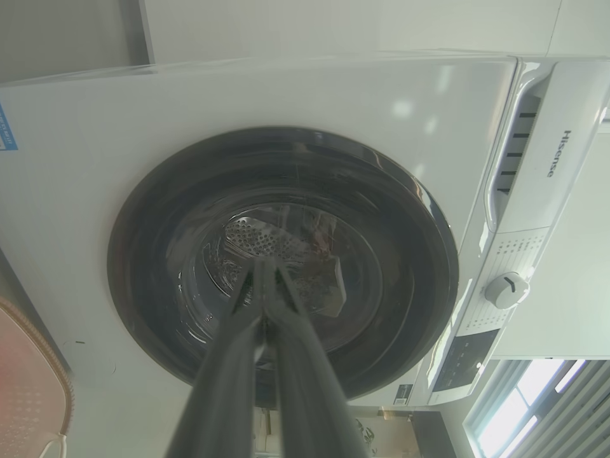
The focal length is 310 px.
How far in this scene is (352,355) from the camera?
510mm

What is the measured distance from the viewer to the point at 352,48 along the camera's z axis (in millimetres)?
921

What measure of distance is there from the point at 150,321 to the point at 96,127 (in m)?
0.28

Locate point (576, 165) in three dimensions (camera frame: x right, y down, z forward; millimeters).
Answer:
(343, -80, 429)

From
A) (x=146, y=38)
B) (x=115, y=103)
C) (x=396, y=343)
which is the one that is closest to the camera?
(x=115, y=103)

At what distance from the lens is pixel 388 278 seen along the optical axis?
1.457 ft

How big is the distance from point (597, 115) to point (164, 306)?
0.61 metres

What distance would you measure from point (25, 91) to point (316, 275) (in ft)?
1.48

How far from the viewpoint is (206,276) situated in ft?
1.57

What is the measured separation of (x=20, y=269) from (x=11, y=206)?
0.12m

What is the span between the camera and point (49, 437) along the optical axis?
401 mm

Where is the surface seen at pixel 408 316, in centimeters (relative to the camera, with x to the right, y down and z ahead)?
(14.4, 12.4, 45.4)

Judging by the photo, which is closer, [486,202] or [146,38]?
[486,202]

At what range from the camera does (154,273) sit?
1.378 ft

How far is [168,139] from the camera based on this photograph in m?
0.36

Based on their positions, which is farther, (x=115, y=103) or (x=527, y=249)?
(x=527, y=249)

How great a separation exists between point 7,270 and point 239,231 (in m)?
0.43

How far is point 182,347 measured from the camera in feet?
1.54

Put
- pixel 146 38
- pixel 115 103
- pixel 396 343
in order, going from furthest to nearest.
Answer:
pixel 146 38
pixel 396 343
pixel 115 103

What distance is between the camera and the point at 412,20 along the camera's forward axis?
2.975ft

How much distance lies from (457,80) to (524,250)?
28.4cm

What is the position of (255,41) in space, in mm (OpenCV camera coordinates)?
(-143, -544, 910)
